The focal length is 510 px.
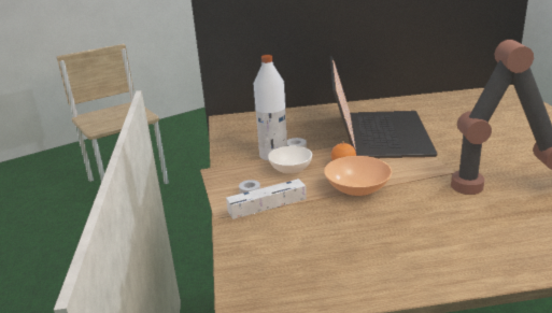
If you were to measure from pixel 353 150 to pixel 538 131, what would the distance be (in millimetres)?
475

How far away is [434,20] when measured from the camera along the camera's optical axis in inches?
73.91

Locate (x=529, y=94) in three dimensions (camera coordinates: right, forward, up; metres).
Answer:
(0.597, 1.183, 0.147)

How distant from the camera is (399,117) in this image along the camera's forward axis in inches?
69.13

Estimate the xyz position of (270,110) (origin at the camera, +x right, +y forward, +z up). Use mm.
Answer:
(-15, 1470, 134)

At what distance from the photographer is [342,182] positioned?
1384mm

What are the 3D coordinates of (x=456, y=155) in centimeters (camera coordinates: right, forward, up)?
(53.9, 150.4, 0.3)

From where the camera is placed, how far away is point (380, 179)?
136.2 cm

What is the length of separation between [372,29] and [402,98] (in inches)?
11.74

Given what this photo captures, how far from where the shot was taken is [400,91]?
1983 millimetres

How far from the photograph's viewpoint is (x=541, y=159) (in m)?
1.242

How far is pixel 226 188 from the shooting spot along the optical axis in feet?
4.605

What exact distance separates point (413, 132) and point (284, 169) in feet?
1.592

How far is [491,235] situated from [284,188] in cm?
49.9

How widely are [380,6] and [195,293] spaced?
1.482 meters

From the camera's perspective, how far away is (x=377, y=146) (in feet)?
5.101

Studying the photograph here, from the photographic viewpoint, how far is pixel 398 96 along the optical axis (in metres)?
1.989
